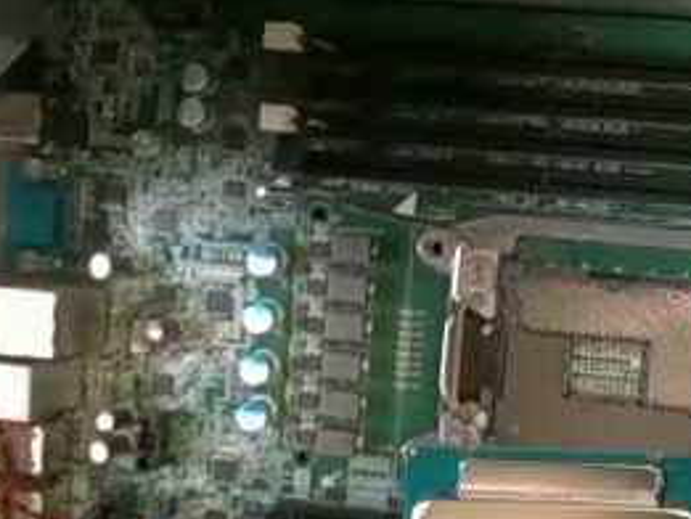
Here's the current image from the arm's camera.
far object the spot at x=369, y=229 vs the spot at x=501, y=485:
The spot at x=369, y=229.
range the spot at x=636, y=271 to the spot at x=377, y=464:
0.087 m.
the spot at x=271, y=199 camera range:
0.288 m.
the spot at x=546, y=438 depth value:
0.266 m.
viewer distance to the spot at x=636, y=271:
0.264 m.
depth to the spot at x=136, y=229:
0.299 m.
